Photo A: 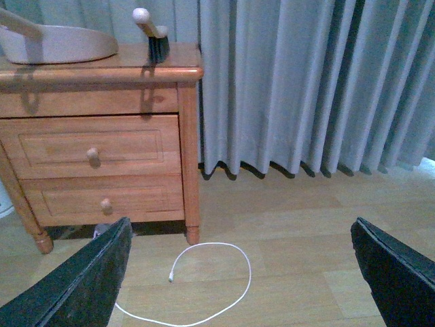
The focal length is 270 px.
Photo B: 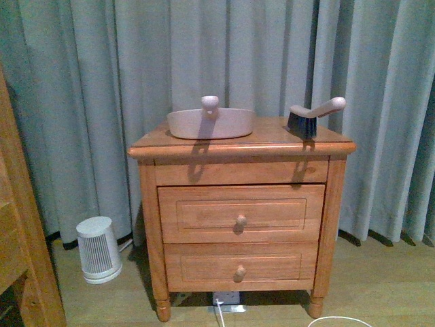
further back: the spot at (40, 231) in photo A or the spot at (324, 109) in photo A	spot at (324, 109) in photo A
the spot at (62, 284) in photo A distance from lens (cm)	6.7
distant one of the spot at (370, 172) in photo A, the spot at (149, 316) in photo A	spot at (370, 172) in photo A
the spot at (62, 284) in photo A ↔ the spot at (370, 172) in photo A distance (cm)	131.8
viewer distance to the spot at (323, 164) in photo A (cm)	109.7
